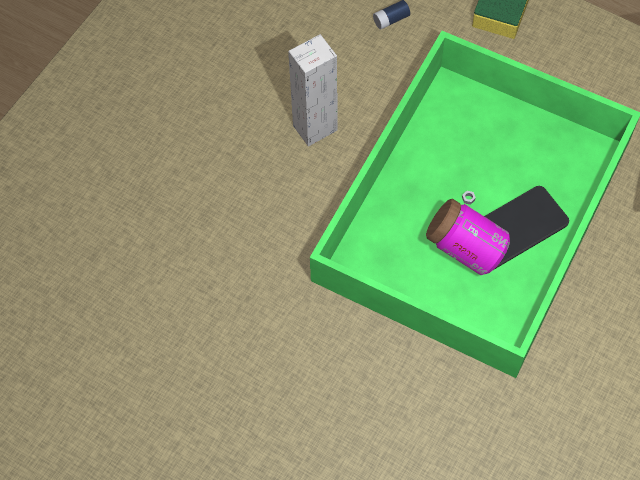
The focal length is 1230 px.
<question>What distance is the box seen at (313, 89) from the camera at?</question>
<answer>1.63 m</answer>
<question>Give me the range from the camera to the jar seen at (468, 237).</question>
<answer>1.59 m</answer>
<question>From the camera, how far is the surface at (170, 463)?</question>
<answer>1.55 m</answer>
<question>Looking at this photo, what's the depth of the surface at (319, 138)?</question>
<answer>1.75 m</answer>
